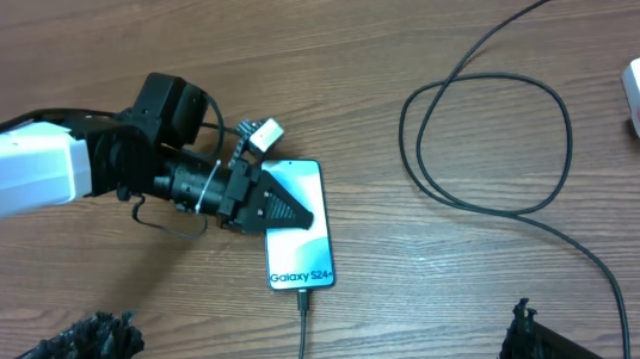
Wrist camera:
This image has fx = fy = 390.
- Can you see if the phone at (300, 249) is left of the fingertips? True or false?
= true
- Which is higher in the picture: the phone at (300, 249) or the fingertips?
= the phone at (300, 249)
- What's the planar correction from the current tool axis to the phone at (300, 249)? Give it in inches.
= left by 0.9, down by 6.8
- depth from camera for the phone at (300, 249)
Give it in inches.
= 17.6
